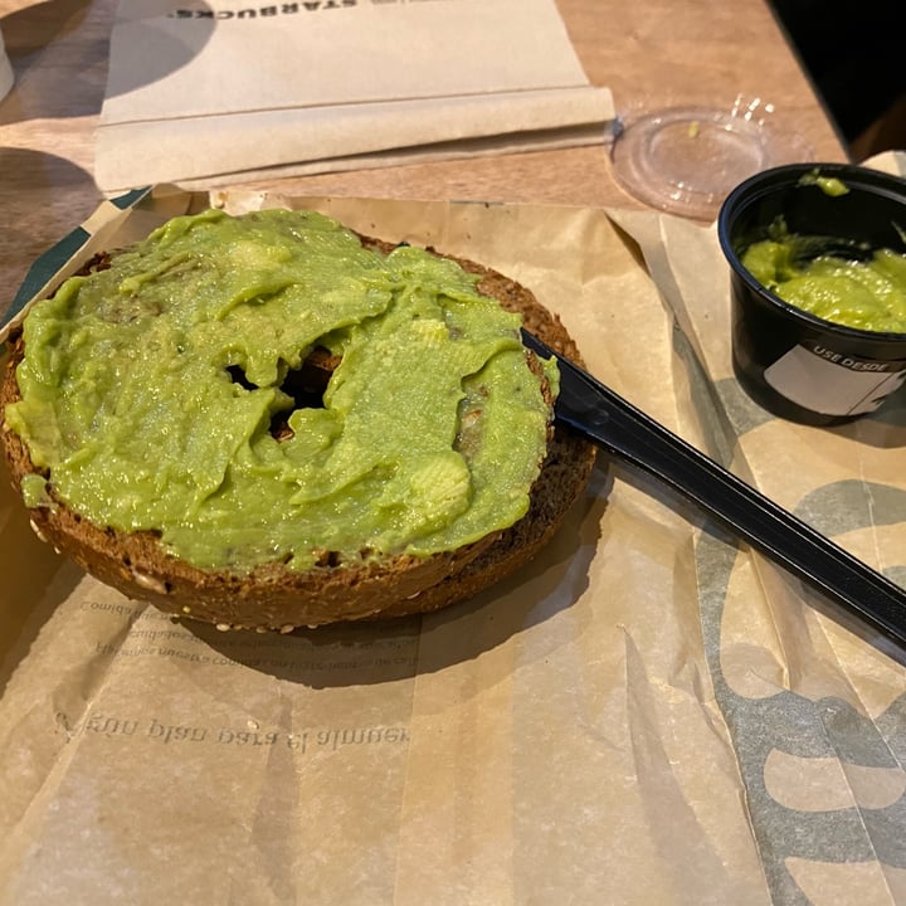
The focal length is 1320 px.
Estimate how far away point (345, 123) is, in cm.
46.5
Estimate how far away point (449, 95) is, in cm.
48.7
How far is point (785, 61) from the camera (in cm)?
54.4
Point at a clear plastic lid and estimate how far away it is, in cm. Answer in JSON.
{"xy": [700, 155], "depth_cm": 49.8}
